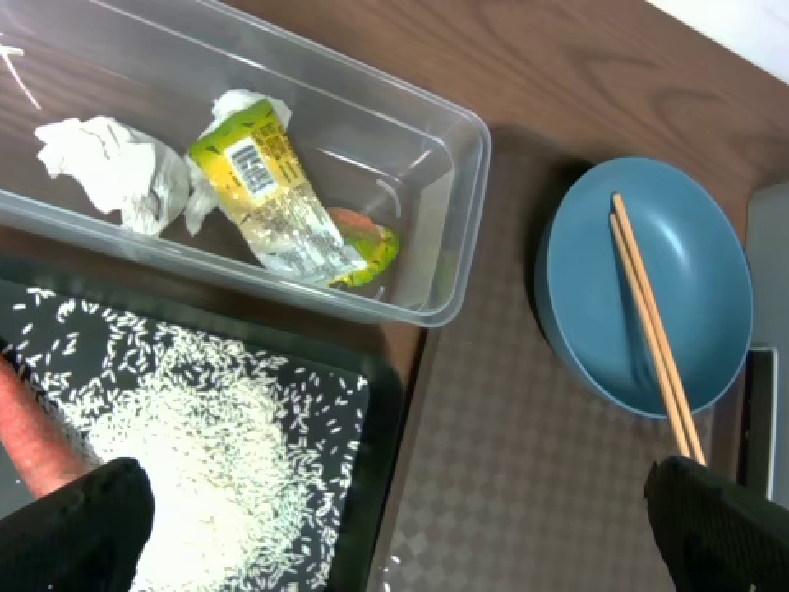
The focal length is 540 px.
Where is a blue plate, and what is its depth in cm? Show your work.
Position in the image: (682, 229)
Edges: (549, 225), (747, 349)
Span in the image = √((747 - 549)² + (349 - 225)²) = 234 px
Actual span ≈ 19.0 cm
Depth = focal length × actual span / span in the image = 540 × 19.0 / 234 = 43.8 cm
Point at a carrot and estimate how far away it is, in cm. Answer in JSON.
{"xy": [48, 462], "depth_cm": 27.8}
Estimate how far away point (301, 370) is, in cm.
35.3
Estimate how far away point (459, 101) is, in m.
0.433
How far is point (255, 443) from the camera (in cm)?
33.5
